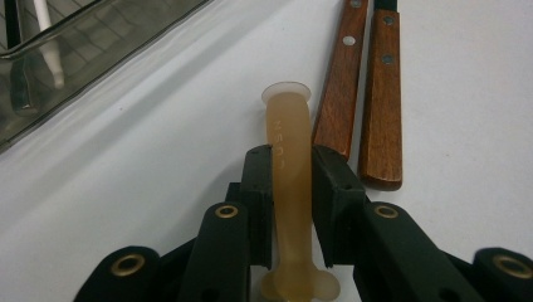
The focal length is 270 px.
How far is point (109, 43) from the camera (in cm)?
12.0
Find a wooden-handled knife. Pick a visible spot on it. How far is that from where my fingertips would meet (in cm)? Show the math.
Where the fingertips would meet: at (289, 169), depth ≈ 11.4 cm
Wooden-handled knife: at (380, 151), depth ≈ 10.7 cm
Forward = object depth - fingertip depth = 10.7 - 11.4 = -0.7 cm
Right of the fingertips ≈ 3.5 cm
Down from the fingertips ≈ -0.7 cm
Straight-line distance = √(forward² + right² + down²) = √((-0.7)² + 3.5² + (-0.7)²) = 3.6 cm
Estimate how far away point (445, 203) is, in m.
0.114
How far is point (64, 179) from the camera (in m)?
0.112
